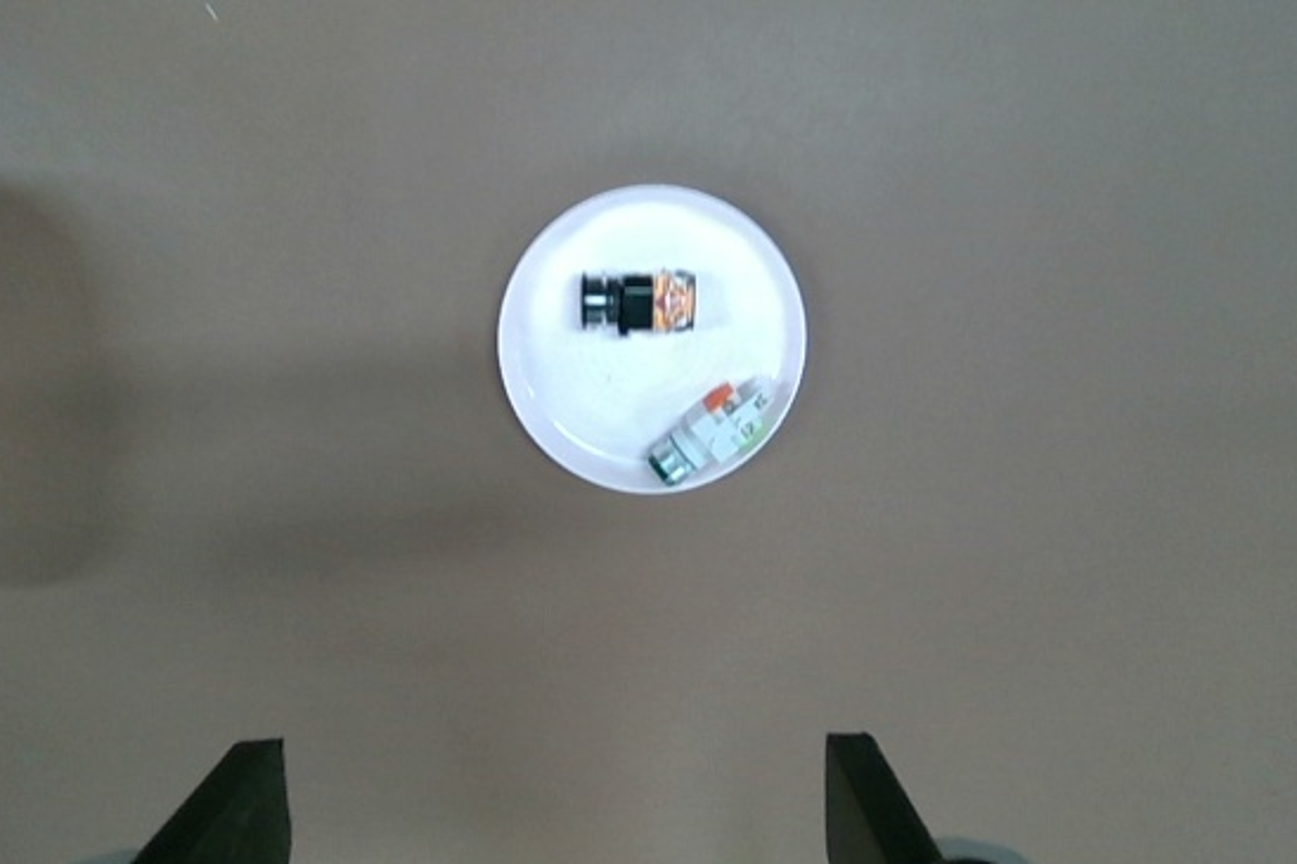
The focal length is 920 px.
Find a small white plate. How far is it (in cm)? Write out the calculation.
Position in the image: (597, 394)
Opposite edges: (543, 449), (761, 231)
Size in pixels = √((761 - 543)² + (449 - 231)²) = 308 px
Real size ≈ 18.5 cm
Distance from the camera = focal length · real size / size in pixels = 920 · 18.5 / 308 = 55.3 cm
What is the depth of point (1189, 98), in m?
0.532
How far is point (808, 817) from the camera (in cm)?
63.8
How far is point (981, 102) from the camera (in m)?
0.532
